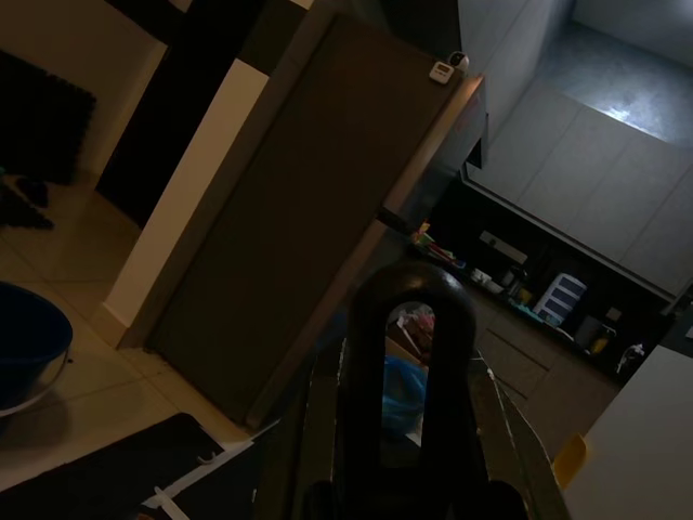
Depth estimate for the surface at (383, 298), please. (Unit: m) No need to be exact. Around 0.08m.
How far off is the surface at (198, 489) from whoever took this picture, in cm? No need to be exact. Around 113cm.
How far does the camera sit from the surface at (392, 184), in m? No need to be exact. Around 1.33m.
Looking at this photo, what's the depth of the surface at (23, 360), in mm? Around 855mm.
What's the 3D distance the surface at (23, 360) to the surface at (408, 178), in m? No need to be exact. Around 1.03m.
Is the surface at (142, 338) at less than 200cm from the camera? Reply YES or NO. YES.
